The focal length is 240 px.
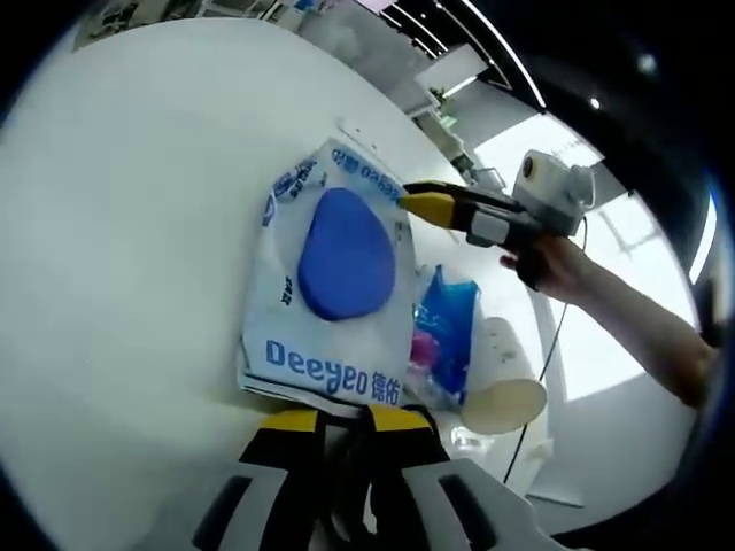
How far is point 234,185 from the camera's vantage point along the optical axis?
130mm

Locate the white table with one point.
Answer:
[126,230]

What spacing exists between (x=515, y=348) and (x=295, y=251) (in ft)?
0.52

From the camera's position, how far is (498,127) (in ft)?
9.85

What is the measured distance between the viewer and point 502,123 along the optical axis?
2960mm

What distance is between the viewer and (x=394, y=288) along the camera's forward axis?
6.75 inches

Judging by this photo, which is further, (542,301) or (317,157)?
(542,301)

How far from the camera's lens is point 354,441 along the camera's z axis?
4.33 inches

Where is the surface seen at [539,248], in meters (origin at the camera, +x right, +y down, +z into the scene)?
(0.183, -0.043, 0.192)

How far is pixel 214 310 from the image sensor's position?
101mm

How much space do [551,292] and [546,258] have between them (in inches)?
1.70

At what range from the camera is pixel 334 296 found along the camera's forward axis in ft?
0.44

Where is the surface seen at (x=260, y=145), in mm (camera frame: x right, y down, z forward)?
(-76, -114, 155)

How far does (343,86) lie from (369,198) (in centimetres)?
33.5

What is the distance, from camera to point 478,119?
3.40 meters

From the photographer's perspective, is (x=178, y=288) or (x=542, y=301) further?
(x=542, y=301)

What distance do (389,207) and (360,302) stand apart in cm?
11.1

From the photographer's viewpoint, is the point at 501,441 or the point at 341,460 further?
the point at 501,441
